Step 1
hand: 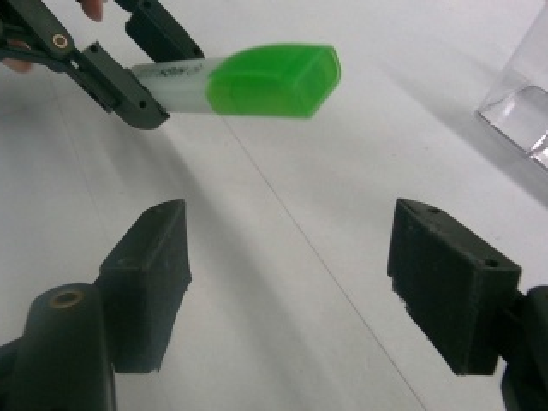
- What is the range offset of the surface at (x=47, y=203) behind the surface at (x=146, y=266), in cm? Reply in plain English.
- Depth-wise, the surface at (x=47, y=203) exceeds the surface at (x=146, y=266) by 13.5 cm.
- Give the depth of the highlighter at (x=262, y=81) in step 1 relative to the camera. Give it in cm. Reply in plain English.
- The camera sees the highlighter at (x=262, y=81) in step 1 at a depth of 11.8 cm.
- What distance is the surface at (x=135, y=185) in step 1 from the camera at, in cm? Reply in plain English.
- In camera coordinates, the surface at (x=135, y=185) in step 1 has a depth of 21.0 cm.
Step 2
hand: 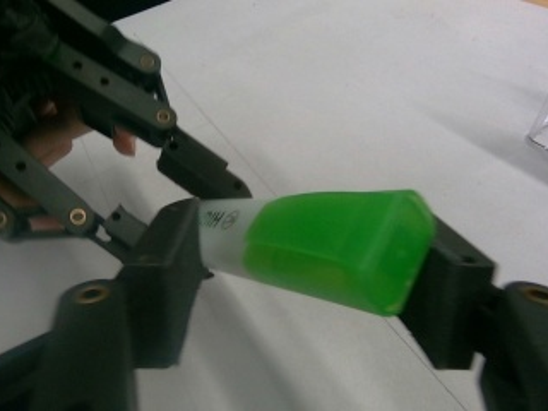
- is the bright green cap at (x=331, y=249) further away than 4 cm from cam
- yes
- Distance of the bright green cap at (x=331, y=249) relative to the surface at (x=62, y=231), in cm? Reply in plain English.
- The surface at (x=62, y=231) and the bright green cap at (x=331, y=249) are 9.6 cm apart.
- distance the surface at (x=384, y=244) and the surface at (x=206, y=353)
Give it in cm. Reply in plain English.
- The segment joining the surface at (x=384, y=244) and the surface at (x=206, y=353) has a length of 13.3 cm.
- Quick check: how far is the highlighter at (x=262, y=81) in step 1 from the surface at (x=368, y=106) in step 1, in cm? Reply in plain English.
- The 3D distance between the highlighter at (x=262, y=81) in step 1 and the surface at (x=368, y=106) in step 1 comes to 14.9 cm.
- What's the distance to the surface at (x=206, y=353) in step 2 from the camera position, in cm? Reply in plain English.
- The surface at (x=206, y=353) in step 2 has a depth from the camera of 17.3 cm.
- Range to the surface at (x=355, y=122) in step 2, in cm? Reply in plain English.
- From the lens, the surface at (x=355, y=122) in step 2 is about 26.3 cm away.
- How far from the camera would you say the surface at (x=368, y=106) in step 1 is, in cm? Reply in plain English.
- From the lens, the surface at (x=368, y=106) in step 1 is about 24.9 cm away.
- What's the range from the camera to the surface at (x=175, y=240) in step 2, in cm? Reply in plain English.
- The range from the camera to the surface at (x=175, y=240) in step 2 is 7.7 cm.
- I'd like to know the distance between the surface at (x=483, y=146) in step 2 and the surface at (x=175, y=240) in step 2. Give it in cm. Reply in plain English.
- The distance from the surface at (x=483, y=146) in step 2 to the surface at (x=175, y=240) in step 2 is 22.1 cm.
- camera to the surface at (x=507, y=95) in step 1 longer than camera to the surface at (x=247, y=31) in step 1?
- no
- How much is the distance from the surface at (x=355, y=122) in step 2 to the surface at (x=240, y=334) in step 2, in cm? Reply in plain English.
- distance from the surface at (x=355, y=122) in step 2 to the surface at (x=240, y=334) in step 2 is roughly 16.4 cm
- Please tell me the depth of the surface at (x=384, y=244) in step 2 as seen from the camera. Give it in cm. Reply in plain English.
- The z-distance from the camera to the surface at (x=384, y=244) in step 2 is 6.7 cm.
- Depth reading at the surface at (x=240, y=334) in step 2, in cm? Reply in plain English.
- From the look of it, the surface at (x=240, y=334) in step 2 is 17.7 cm from the camera.
